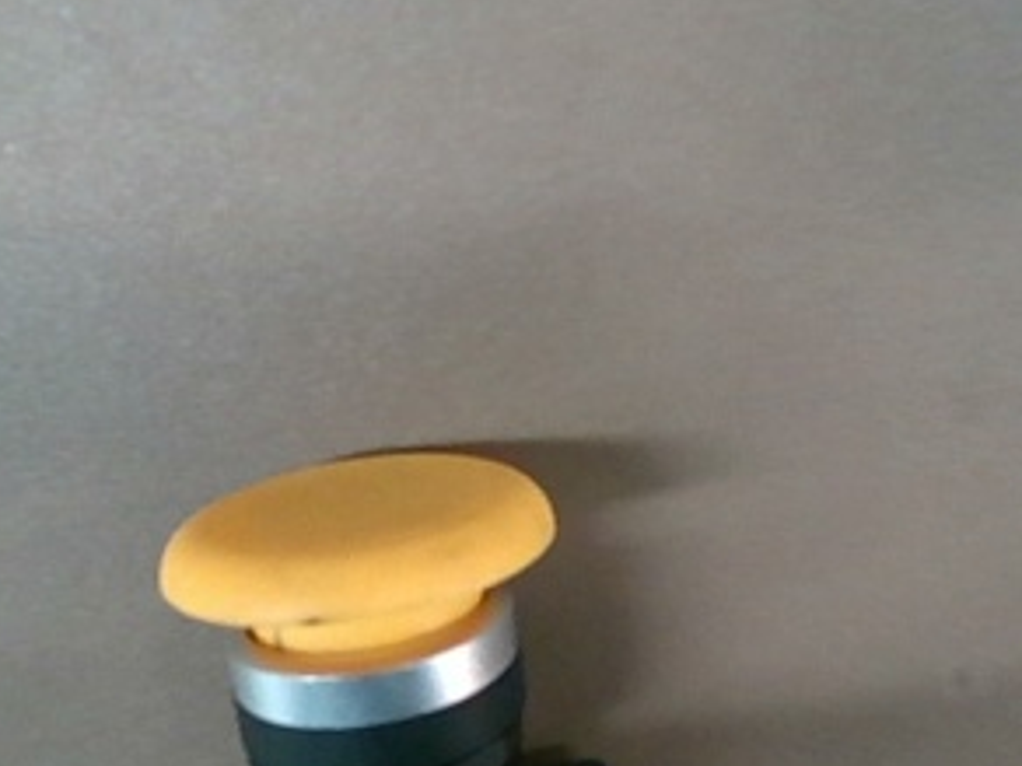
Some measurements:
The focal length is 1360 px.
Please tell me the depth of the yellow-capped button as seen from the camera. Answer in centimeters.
12.7
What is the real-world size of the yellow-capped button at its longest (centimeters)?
3.8
